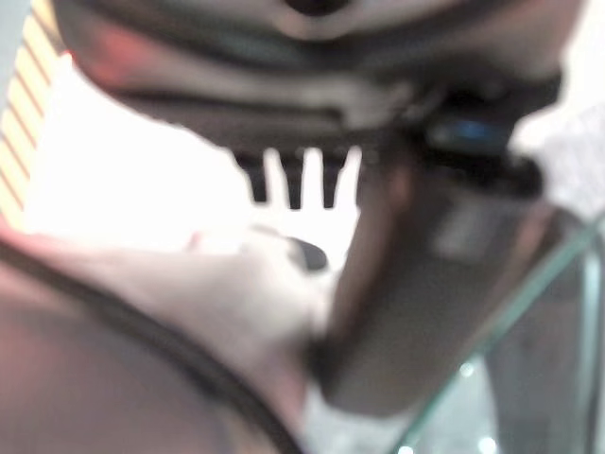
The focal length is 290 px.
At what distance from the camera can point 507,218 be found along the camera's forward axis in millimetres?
47

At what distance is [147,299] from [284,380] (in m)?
0.038

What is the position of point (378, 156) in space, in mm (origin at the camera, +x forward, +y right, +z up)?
(64, 14, 18)

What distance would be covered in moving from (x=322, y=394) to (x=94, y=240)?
0.296ft

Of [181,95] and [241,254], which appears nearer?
[181,95]

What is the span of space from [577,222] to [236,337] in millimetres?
279

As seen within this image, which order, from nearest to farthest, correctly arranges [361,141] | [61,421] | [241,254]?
[61,421] < [361,141] < [241,254]

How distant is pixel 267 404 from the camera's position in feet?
0.202

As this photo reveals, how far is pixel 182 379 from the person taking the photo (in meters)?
0.052

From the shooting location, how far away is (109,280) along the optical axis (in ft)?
0.177

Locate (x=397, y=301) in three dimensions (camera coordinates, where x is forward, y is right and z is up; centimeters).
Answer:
(7.1, 2.0, -1.6)

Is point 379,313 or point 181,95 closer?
point 181,95

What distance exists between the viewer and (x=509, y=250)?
52mm

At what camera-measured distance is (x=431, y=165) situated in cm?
5.2

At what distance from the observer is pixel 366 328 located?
0.082 metres

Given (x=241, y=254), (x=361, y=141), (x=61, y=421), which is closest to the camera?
(x=61, y=421)

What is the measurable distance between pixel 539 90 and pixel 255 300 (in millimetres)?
81

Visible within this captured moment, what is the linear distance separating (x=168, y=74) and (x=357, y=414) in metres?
0.115

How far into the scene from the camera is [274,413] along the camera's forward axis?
6.3 centimetres

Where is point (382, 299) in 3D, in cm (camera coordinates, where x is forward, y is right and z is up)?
(7.3, 1.7, -1.6)

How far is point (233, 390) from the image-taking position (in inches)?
2.24

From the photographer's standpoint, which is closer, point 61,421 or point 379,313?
point 61,421

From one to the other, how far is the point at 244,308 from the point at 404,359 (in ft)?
0.162
